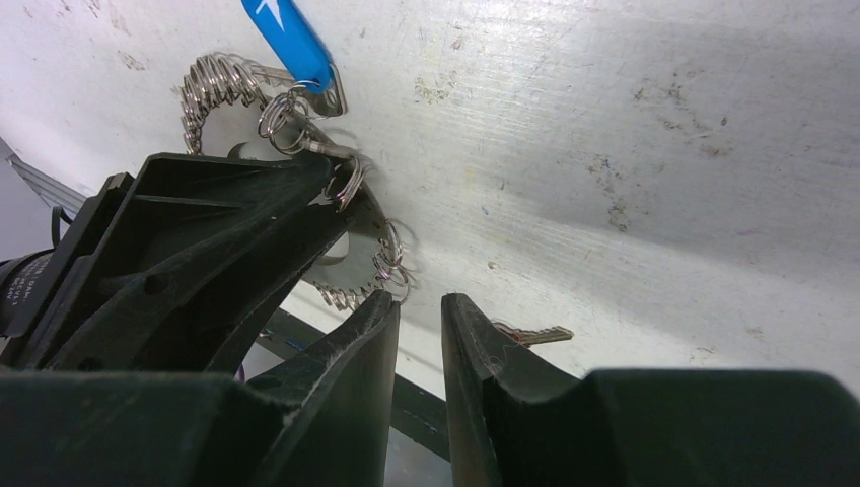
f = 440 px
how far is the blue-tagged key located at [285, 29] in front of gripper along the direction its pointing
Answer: 0.08 metres
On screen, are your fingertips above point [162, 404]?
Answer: Yes
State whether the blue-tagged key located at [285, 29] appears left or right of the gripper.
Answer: Left
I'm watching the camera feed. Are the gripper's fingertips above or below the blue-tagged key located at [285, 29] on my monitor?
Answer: Below
